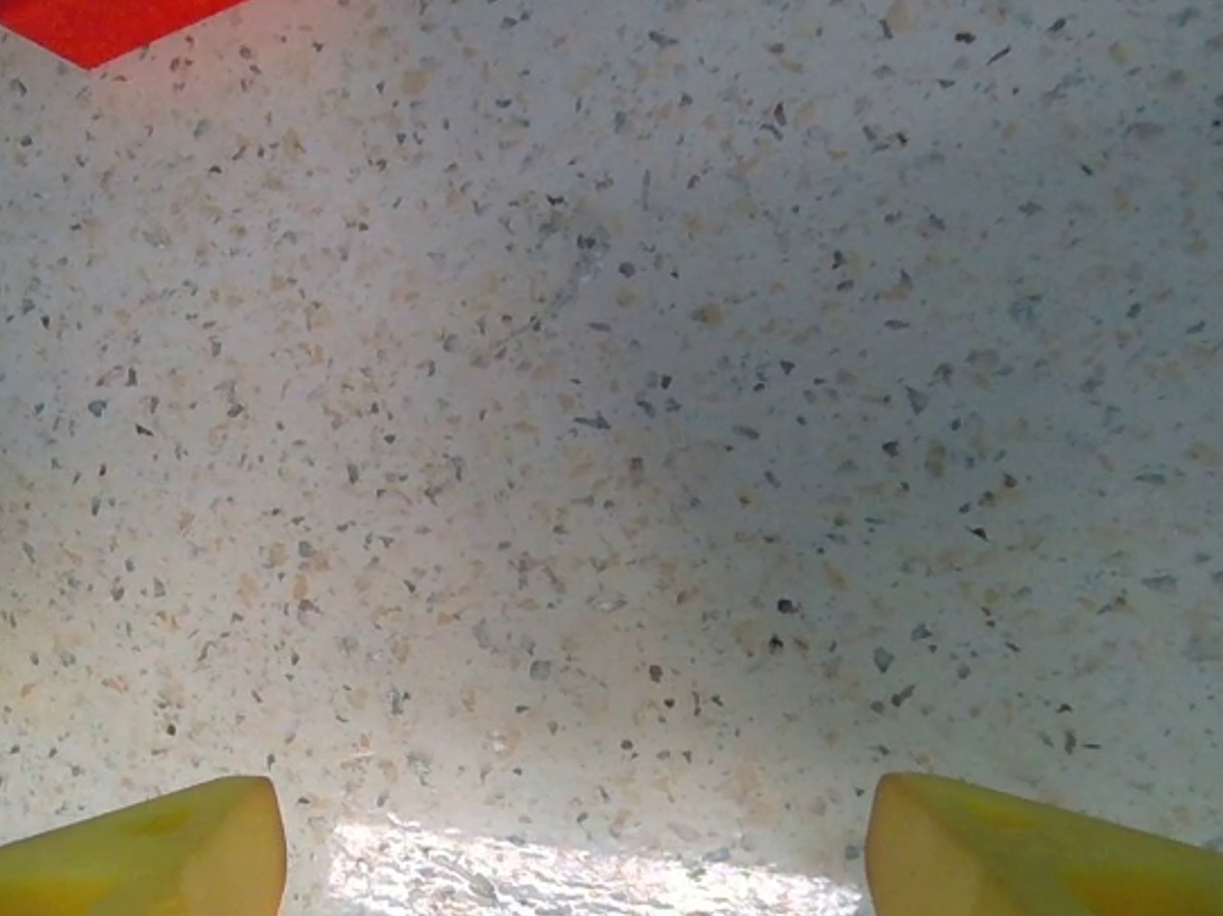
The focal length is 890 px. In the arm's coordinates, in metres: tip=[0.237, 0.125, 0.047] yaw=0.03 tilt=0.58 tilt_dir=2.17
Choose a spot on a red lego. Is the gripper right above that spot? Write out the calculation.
Red lego: pixel (93, 1)
Spot straight below the gripper: (659, 737)
Error right in the picture ~ -0.090 m
Error up in the picture ~ 0.118 m
Picture right, in the arm's axes = (cos(yaw), sin(yaw)) = (cos(0.03), sin(0.03)) = (1.000, 0.030)
Picture up, in the arm's axes = (-sin(yaw), cos(yaw)) = (-0.030, 1.000)
Move = error right * picture right + error up * picture up = -0.090 * (1.000, 0.030) + 0.118 * (-0.030, 1.000) = (-0.094, 0.115) m
New position = tip + move = (0.237, 0.125) + (-0.094, 0.115) = (0.143, 0.240) m
Length of the move = sqrt((-0.094)**2 + 0.115**2) = 0.149 m
Lined up (within 0.02 m)? 0.149 >= 0.02, so no
